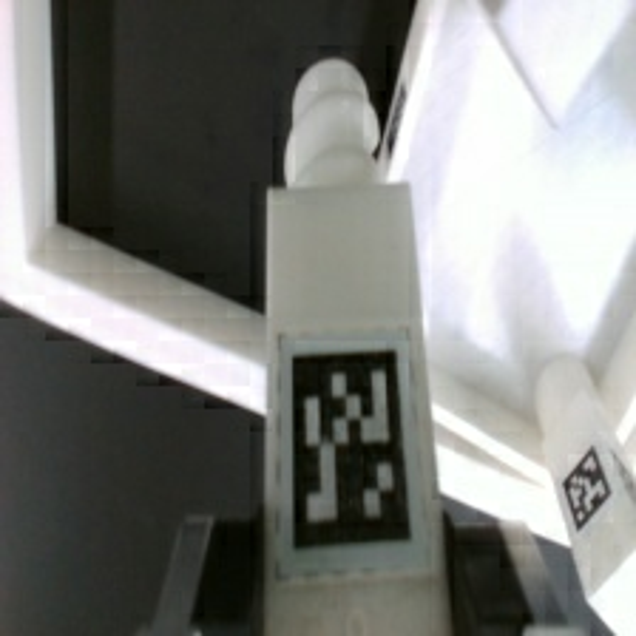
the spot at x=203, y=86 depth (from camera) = 24.4 centimeters
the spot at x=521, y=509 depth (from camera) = 28.0 centimeters
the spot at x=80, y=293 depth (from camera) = 24.7 centimeters
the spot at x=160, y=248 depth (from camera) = 27.1 centimeters
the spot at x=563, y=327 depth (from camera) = 27.2 centimeters
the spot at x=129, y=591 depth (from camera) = 36.3 centimeters
